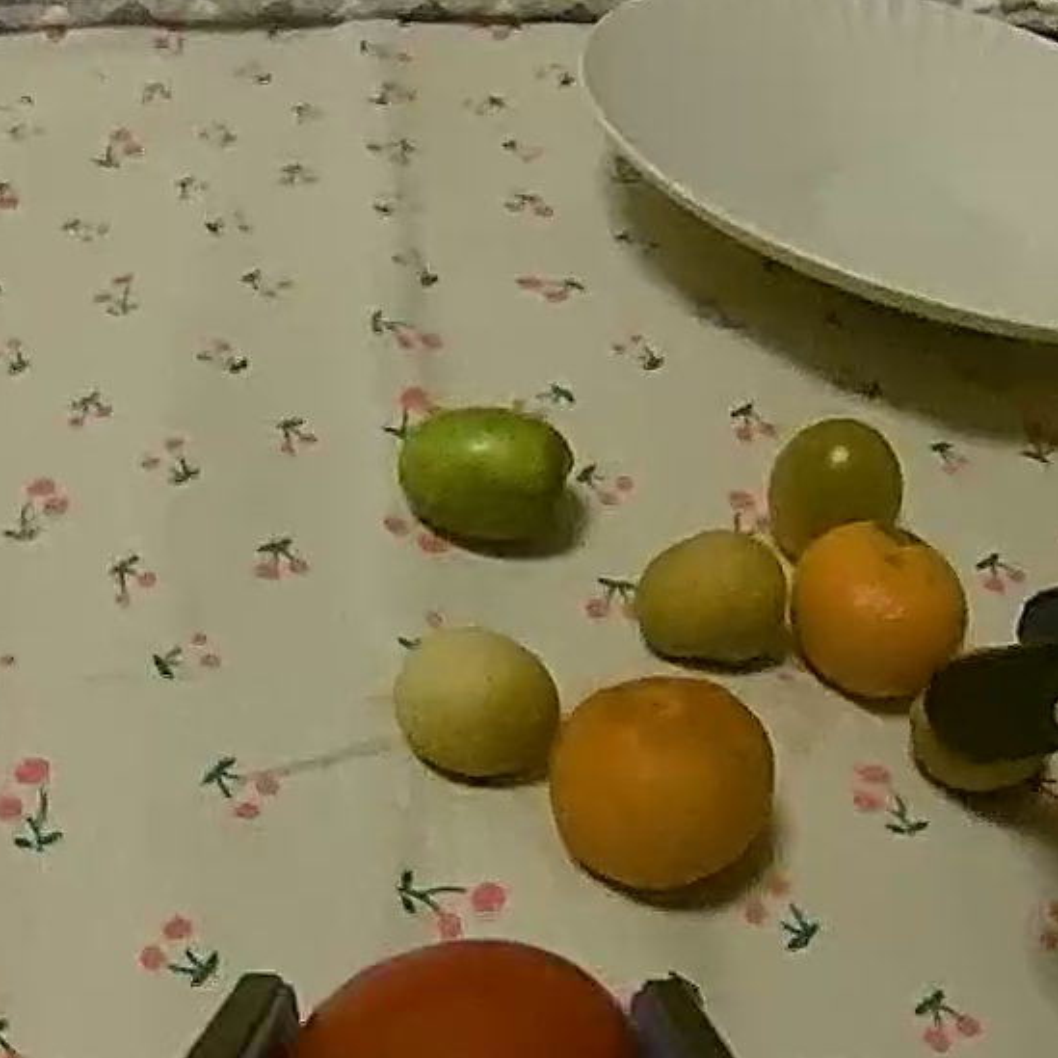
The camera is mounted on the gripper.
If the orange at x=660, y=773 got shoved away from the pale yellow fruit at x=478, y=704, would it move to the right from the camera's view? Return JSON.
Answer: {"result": "yes"}
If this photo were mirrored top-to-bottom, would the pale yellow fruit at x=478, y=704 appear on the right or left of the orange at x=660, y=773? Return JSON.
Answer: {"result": "left"}
